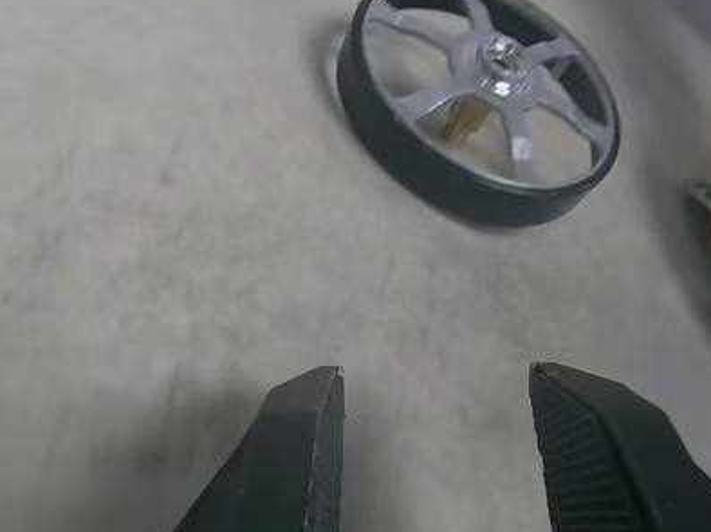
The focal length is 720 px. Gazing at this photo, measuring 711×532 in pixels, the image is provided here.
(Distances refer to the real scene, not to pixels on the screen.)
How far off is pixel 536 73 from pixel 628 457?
0.515 feet

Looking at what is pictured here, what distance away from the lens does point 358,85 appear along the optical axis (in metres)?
0.190

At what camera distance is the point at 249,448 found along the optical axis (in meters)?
0.085

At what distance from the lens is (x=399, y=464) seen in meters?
0.129

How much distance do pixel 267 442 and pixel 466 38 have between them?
0.505ft

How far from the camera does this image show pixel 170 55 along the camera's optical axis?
0.564ft

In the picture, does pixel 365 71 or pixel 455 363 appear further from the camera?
pixel 365 71

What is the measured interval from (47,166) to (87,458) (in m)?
0.059

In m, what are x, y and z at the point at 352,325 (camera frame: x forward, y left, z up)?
(0.147, 0.000, -0.013)

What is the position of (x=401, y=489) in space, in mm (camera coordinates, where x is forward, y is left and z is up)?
(125, -8, -40)

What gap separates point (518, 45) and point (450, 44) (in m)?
0.021

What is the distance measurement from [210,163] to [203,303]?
38mm

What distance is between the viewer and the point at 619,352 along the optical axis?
0.197 m

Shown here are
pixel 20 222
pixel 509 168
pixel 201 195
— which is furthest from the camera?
pixel 509 168

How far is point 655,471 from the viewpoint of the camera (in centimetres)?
6.7

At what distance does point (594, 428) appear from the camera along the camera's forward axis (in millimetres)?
76

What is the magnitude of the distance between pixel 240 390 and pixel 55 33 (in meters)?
0.089

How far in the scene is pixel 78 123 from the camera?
0.144 metres

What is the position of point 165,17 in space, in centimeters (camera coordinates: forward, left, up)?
(18.0, 4.7, 6.1)

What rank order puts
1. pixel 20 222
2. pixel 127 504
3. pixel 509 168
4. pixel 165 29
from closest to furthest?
pixel 127 504, pixel 20 222, pixel 165 29, pixel 509 168

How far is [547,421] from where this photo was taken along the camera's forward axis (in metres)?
0.108

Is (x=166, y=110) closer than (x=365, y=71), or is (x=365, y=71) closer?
(x=166, y=110)

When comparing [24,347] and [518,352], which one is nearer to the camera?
[24,347]
